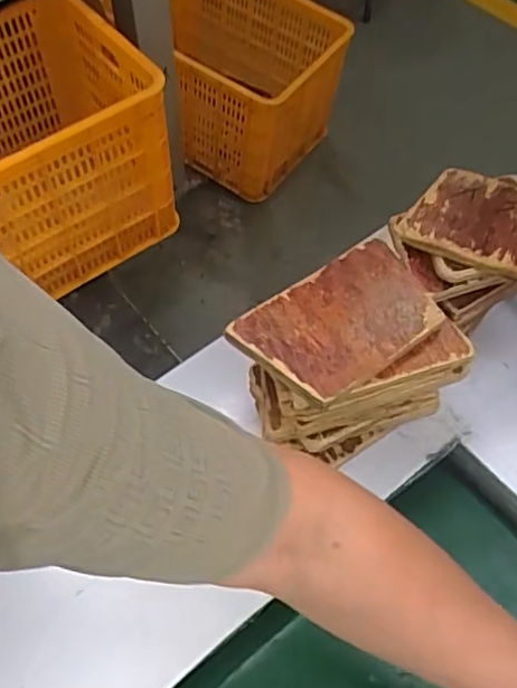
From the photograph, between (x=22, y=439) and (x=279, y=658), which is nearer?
(x=22, y=439)

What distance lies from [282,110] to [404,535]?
1.701 meters

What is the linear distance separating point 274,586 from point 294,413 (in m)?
0.202

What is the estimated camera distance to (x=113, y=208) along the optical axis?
131.7 centimetres

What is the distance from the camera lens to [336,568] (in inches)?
14.80

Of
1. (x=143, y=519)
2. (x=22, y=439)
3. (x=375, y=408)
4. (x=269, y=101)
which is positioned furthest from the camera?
(x=269, y=101)

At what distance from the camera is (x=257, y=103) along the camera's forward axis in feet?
5.939

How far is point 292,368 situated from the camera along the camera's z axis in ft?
1.794

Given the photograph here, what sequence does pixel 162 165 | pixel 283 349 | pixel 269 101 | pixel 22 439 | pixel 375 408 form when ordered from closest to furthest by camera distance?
1. pixel 22 439
2. pixel 283 349
3. pixel 375 408
4. pixel 162 165
5. pixel 269 101

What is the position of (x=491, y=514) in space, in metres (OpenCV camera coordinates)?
(0.244, 0.178, 0.698)

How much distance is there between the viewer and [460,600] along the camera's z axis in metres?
0.409

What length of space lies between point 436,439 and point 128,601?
1.133ft

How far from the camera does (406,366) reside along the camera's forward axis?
1.890 ft

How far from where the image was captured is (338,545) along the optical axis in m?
0.373

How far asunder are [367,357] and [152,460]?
0.324 meters

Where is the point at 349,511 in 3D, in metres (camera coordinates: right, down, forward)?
(0.052, 0.096, 0.379)

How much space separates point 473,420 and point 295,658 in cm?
30.2

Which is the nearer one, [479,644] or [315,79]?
[479,644]

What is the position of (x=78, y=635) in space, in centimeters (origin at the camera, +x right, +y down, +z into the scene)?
(-16.0, 25.9, 58.0)

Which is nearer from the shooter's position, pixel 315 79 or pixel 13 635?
pixel 13 635

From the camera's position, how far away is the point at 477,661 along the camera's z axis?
41.1 centimetres

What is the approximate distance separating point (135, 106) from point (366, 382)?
82.0cm

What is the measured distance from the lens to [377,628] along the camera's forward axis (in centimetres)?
40.7
